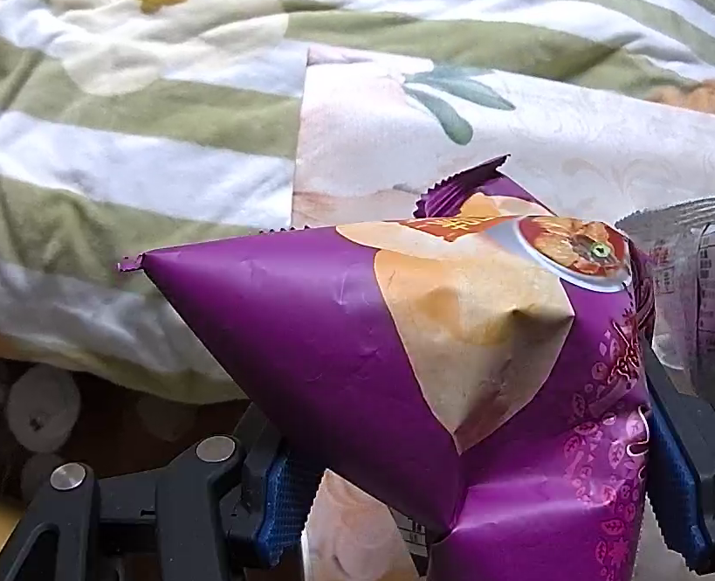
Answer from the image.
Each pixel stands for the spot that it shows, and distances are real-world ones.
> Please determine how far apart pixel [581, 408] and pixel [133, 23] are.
60.6 centimeters
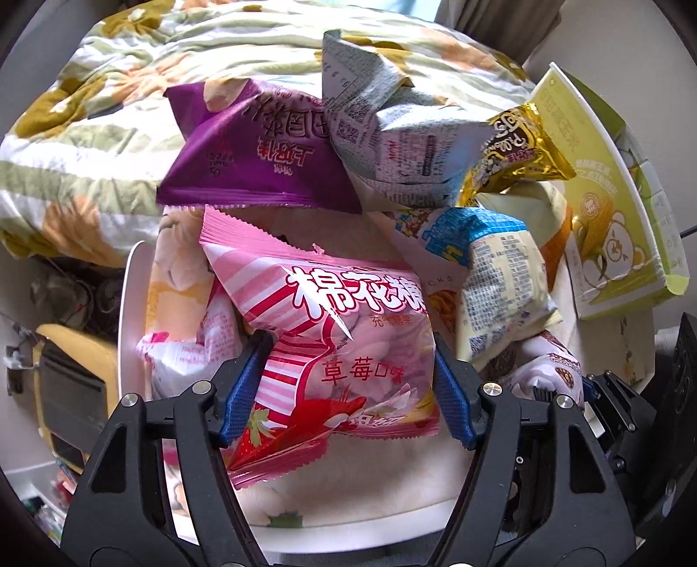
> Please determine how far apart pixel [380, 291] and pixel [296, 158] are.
10.4 centimeters
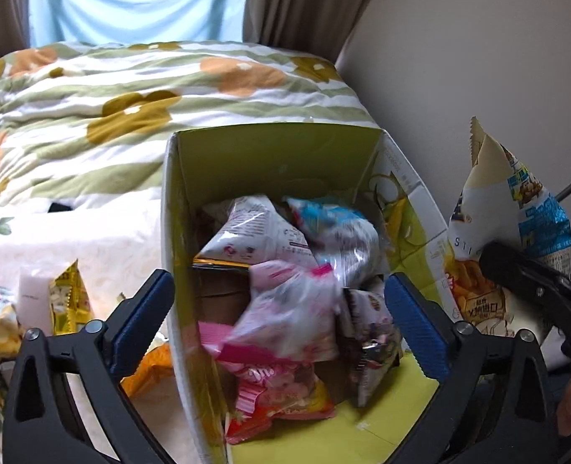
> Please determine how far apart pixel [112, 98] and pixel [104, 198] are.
39.4 centimeters
